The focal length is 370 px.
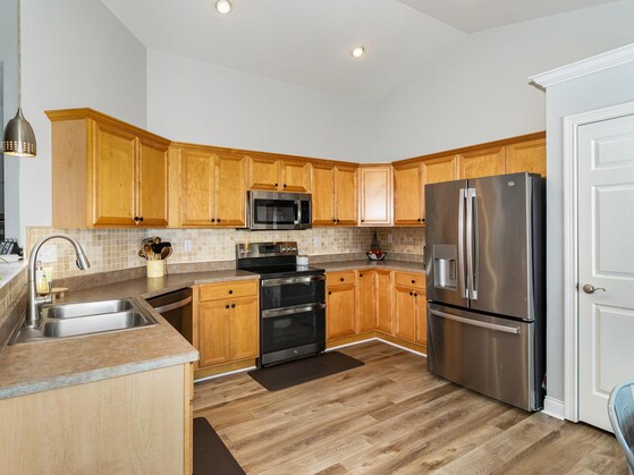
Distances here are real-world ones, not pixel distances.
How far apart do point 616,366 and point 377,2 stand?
11.6 ft

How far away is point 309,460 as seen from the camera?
7.33 ft

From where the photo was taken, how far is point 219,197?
372 cm

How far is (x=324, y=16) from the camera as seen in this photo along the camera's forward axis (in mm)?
3563

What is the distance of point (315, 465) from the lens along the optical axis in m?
2.19

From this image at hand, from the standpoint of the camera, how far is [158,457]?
1.37 meters

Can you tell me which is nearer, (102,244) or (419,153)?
(102,244)

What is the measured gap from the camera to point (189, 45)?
3599 millimetres

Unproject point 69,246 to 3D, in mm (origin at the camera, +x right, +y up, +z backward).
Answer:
(-1893, -69, -2767)

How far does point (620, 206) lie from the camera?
246 centimetres

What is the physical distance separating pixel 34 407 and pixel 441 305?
9.95 feet

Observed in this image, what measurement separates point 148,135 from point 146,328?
6.28 feet

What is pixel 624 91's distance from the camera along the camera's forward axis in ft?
7.96

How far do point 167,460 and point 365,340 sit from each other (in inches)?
134

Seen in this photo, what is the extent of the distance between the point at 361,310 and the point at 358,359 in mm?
649

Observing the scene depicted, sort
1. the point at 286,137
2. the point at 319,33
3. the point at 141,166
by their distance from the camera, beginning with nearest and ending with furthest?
the point at 141,166 < the point at 319,33 < the point at 286,137

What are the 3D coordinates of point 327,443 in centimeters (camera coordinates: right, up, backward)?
(6, -134, -241)

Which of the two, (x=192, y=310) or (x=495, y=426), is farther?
(x=192, y=310)

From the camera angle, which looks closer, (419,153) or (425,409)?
(425,409)

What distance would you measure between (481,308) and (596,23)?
8.56 ft

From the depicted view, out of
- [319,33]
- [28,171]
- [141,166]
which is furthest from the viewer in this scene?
[319,33]

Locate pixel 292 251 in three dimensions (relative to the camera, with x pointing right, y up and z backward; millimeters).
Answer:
(-308, -165, -4500)

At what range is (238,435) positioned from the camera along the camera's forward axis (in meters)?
2.50
